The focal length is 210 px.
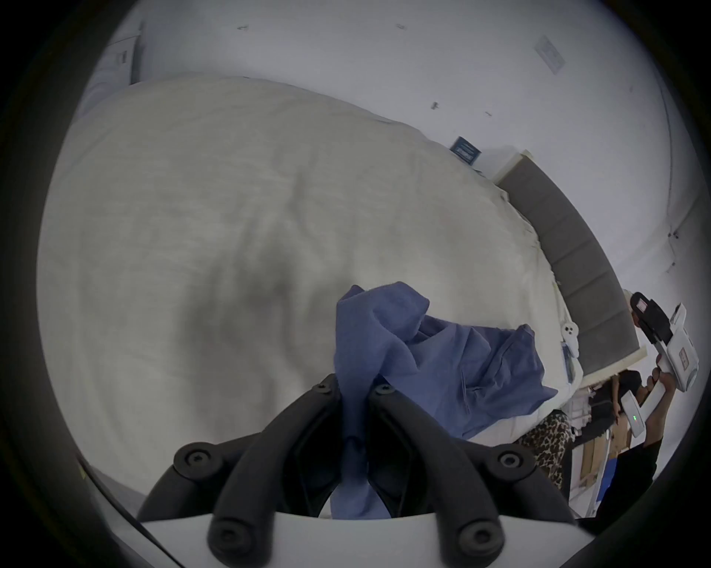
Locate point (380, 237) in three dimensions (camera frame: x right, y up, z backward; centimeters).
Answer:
(3.4, 6.4, -28.3)

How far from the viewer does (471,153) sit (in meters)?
0.94

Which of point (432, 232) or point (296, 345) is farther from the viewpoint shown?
point (432, 232)

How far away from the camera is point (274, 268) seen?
0.19 meters

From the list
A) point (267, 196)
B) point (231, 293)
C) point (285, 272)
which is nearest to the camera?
point (231, 293)

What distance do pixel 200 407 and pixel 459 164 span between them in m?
1.09

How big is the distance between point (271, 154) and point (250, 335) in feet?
0.89

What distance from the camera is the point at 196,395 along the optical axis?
116mm

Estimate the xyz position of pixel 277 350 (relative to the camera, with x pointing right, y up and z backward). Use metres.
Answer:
(-0.066, -0.055, -0.162)

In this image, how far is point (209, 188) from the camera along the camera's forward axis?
0.20 m

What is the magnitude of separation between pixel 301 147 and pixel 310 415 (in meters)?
0.39

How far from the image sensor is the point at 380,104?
743 millimetres

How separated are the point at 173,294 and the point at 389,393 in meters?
0.19

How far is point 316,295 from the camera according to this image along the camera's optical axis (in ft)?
0.66

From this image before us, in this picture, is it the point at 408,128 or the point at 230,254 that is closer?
the point at 230,254

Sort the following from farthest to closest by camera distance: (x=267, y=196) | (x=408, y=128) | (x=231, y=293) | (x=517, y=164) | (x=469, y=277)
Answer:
(x=517, y=164), (x=408, y=128), (x=469, y=277), (x=267, y=196), (x=231, y=293)

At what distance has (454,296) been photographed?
0.30m

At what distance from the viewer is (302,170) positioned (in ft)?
0.91

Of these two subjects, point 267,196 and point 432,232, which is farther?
point 432,232

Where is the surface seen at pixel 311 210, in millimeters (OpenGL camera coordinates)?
(-56, 94, -250)

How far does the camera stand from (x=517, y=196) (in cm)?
84.7

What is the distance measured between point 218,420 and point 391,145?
2.190 ft

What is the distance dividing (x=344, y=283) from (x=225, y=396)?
0.16 metres
